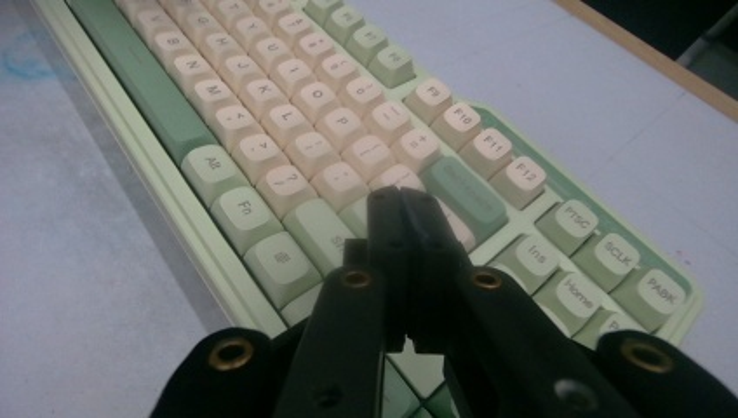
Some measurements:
Estimate the real-world distance between the spot at x=314, y=215 and the spot at x=77, y=25. Answer in meters. A rough figure will do. Digits only.

0.15

Report the depth value at the spot at x=670, y=44. Answer in meters. A rough figure will do. Digits only.

1.31

What's the depth of the spot at x=77, y=25 in this frame in meters? A rough figure will do. Digits only.

0.18

How far is the spot at x=114, y=373 away from the spot at x=531, y=93 in meters? A rough figure will do. Digits only.

0.28

I want to know how far the spot at x=279, y=68 is from the camera. Answer in meters. A rough figure will do. Digits only.

0.18

What's the camera depth reading for the spot at x=531, y=93 in meters? A rough figure will do. Digits only.

0.27

Check whether the distance from the camera to the spot at x=114, y=373 exceeds 0.05 m. Answer yes or no.

Yes

